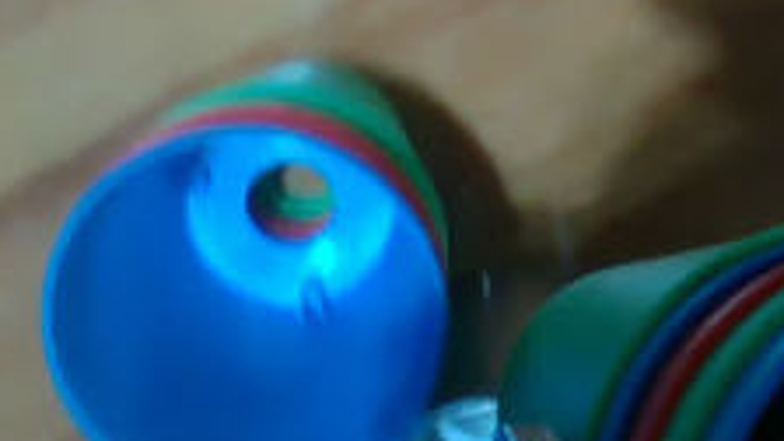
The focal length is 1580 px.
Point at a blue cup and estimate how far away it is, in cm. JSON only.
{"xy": [243, 334], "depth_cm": 37.2}
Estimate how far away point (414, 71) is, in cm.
42.5
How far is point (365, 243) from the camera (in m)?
0.391
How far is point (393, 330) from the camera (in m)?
0.354
